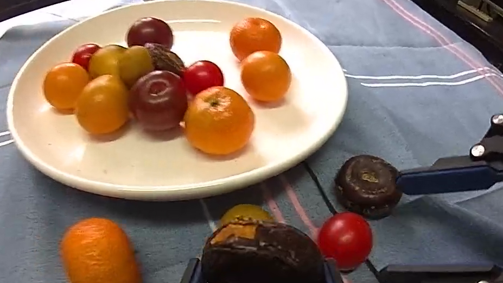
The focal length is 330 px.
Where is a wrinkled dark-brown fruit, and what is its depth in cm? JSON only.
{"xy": [263, 268], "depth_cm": 9.6}
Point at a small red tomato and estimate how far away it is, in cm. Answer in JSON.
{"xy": [345, 239], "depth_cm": 16.1}
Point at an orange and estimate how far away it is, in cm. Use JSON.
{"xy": [97, 253], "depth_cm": 12.4}
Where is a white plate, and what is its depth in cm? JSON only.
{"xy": [131, 165], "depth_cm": 19.3}
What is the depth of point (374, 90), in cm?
29.5
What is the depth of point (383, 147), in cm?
24.1
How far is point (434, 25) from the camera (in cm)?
42.8
